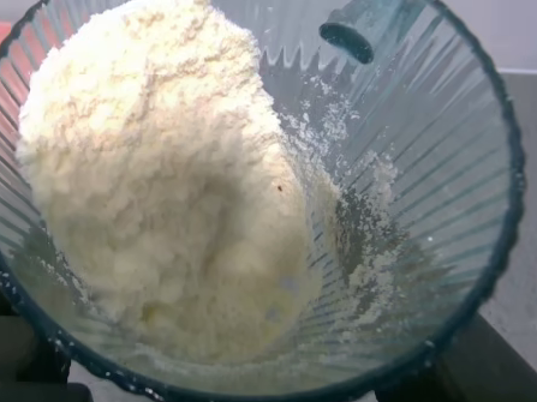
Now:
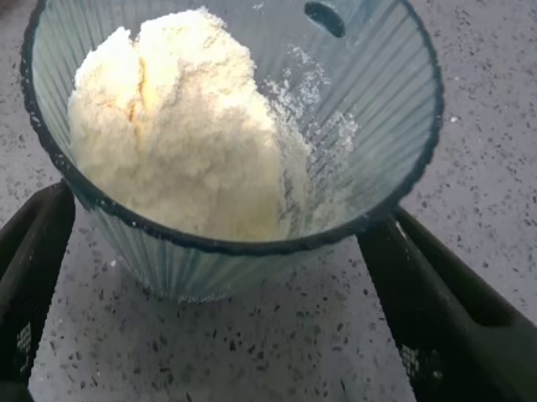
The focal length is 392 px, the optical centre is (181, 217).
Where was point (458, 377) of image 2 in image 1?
on the gripper
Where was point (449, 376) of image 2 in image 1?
on the gripper
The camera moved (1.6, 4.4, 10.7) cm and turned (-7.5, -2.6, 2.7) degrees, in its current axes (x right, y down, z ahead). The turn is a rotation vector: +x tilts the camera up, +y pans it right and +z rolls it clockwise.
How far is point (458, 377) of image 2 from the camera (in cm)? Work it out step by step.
Match in image 1: it moves with the camera, so can't triangulate
Depth by eye ≈ 7.4 cm
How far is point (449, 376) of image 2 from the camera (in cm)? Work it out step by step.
Match in image 1: it moves with the camera, so can't triangulate
Depth by eye ≈ 7.7 cm
